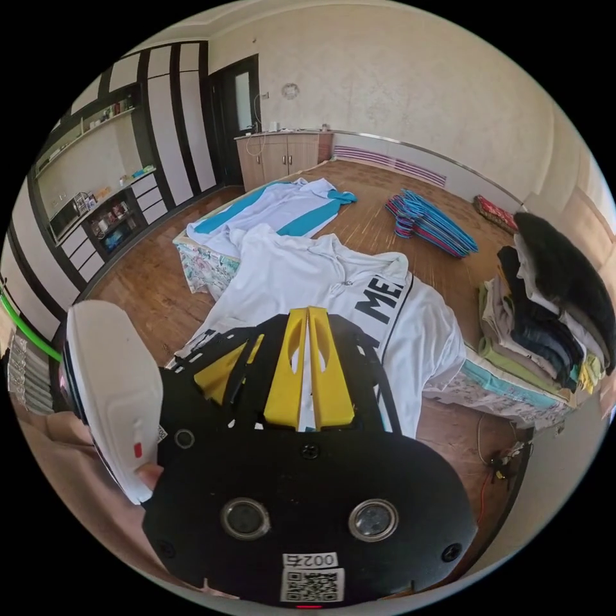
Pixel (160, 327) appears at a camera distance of 1.285 m.
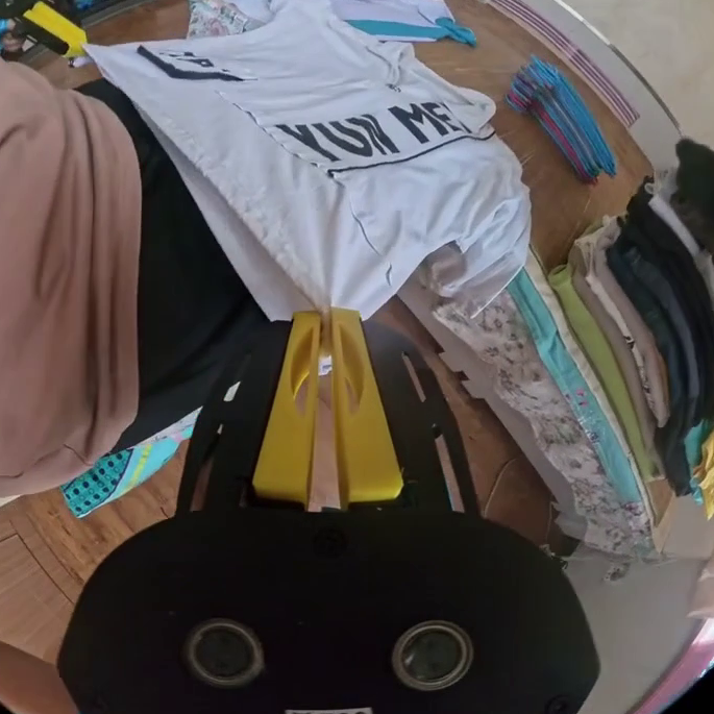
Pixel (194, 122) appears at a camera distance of 0.257 m.
